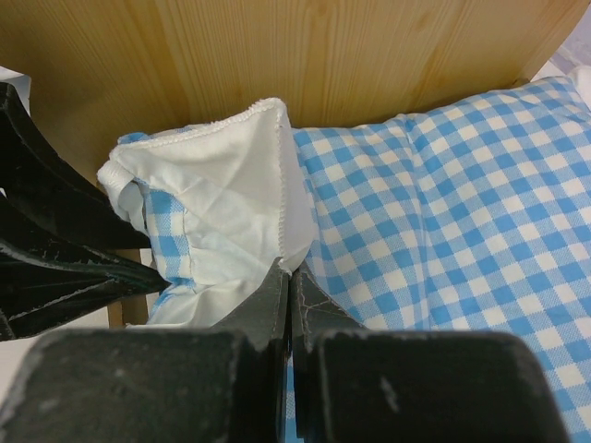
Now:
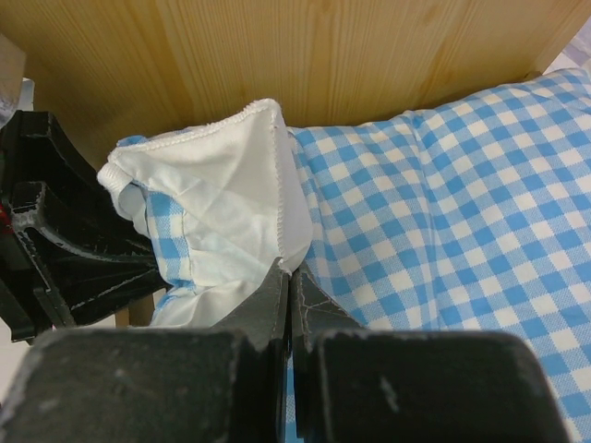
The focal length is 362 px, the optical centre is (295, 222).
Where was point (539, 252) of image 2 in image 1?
[526, 253]
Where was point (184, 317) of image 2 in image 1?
[183, 316]
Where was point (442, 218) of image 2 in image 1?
[433, 219]
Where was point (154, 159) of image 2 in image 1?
[156, 156]
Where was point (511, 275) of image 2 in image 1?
[499, 275]
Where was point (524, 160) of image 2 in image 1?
[513, 164]
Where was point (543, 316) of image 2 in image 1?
[529, 315]
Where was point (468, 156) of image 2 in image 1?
[458, 159]
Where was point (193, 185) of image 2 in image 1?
[195, 183]
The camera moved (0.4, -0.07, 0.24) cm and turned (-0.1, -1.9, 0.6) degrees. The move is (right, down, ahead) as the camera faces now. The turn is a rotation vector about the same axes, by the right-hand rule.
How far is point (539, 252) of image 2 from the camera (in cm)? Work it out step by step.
In image 1: (526, 253)
Lens distortion: small
With the camera's turn undone = (526, 253) rotated by (0.1, 1.9, -0.6) degrees = (544, 251)
Shift in x = 544 - 539 = 5 px, too small to triangulate
Depth by eye ~ 20.9 cm
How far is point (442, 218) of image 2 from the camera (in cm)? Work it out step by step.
In image 1: (433, 219)
Lens distortion: small
With the camera's turn undone = (433, 219) rotated by (0.1, 1.9, -0.6) degrees = (447, 217)
Shift in x = 447 - 442 = 5 px, too small to triangulate
Depth by eye ~ 23.1 cm
